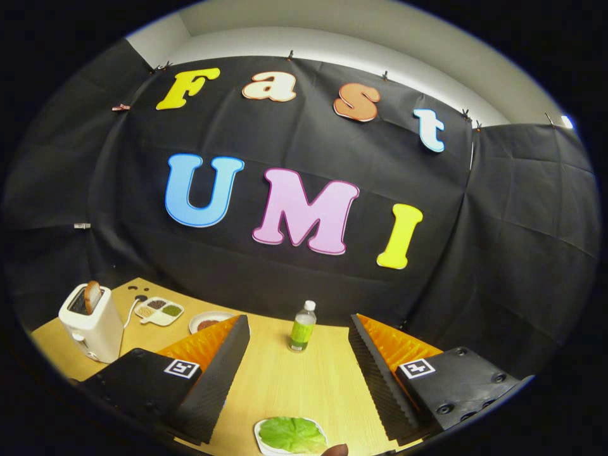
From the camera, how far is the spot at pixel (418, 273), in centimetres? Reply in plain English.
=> Measured from the camera, the spot at pixel (418, 273) is 83.2 cm away.
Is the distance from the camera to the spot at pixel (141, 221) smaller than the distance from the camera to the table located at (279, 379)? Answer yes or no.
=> no
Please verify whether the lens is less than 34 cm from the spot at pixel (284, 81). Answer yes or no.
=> no
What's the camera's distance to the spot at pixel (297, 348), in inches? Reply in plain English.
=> The camera is separated from the spot at pixel (297, 348) by 20.7 in.
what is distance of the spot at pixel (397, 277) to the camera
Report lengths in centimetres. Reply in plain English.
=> The range from the camera to the spot at pixel (397, 277) is 82.0 cm.
